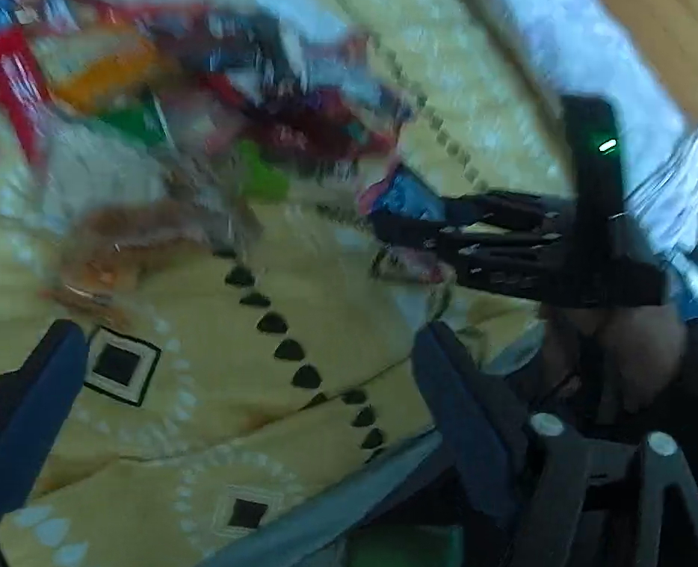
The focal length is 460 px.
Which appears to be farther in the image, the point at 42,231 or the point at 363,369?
the point at 363,369

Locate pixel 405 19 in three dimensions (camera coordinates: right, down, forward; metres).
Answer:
(0.100, -0.377, 0.590)

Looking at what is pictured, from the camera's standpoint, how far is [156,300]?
0.233 meters

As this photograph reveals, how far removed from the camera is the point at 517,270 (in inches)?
8.20

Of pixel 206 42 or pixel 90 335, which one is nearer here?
pixel 90 335

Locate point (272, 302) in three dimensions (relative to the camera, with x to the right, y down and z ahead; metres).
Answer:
(-0.045, 0.012, 0.271)

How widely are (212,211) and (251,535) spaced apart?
19.3cm

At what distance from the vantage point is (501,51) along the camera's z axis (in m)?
0.655

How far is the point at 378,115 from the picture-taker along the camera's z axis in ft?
1.322

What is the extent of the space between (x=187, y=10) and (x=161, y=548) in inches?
14.00

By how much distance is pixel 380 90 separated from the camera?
1.320 feet

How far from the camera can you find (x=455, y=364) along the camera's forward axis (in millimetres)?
103

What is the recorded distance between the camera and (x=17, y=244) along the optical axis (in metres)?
0.199

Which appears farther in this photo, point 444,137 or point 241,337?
point 444,137

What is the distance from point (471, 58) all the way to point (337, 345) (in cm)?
53.2

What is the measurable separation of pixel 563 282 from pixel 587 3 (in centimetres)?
75.1

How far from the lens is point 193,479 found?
212 mm

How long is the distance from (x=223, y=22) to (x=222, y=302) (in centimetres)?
20.1

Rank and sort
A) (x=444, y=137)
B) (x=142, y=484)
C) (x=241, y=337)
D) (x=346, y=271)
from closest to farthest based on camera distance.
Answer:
1. (x=142, y=484)
2. (x=241, y=337)
3. (x=346, y=271)
4. (x=444, y=137)

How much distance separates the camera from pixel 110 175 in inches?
9.48

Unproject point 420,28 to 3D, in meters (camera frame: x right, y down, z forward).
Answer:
(0.121, -0.362, 0.594)

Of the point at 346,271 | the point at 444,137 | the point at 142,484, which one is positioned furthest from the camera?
the point at 444,137

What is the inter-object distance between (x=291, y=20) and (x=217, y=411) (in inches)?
12.91
